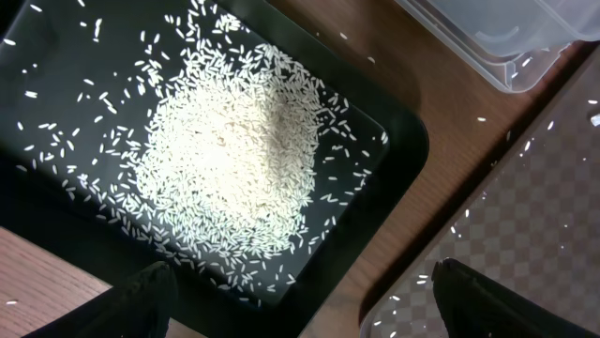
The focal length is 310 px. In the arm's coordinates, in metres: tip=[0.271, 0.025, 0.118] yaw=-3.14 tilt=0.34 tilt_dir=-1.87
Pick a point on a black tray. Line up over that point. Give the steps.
Black tray: at (54, 222)
Going straight down, the gripper lands at: (282, 194)
Gap right in the image ≈ -0.147 m
Gap up in the image ≈ -0.015 m
Image right, in the arm's axes = (cos(yaw), sin(yaw)) = (cos(-3.14), sin(-3.14)) = (-1.000, -0.002)
Image up, in the arm's axes = (-sin(yaw), cos(yaw)) = (0.002, -1.000)
Move = gap right * image right + gap up * image up = -0.147 * (-1.000, -0.002) + (-0.015) * (0.002, -1.000) = (0.147, 0.015) m
New position = tip + move = (0.271, 0.025) + (0.147, 0.015) = (0.418, 0.040) m
Length of the move = sqrt(0.147^2 + 0.015^2) = 0.148 m
Lined up to begin with (within 0.02 m)? 0.148 >= 0.02, so no
